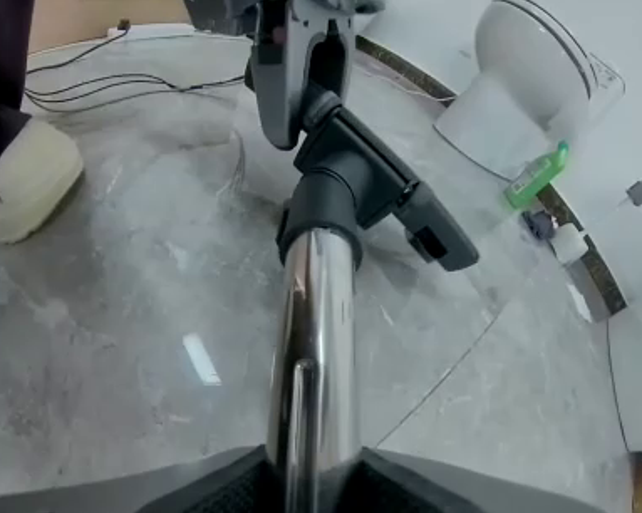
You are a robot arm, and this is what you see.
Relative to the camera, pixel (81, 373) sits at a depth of 4 in.
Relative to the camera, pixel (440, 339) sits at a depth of 9 in.
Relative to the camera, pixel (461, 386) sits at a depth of 8 in.
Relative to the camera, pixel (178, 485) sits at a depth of 2 in.
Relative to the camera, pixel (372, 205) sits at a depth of 7 in.
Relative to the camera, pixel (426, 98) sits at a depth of 46 in.
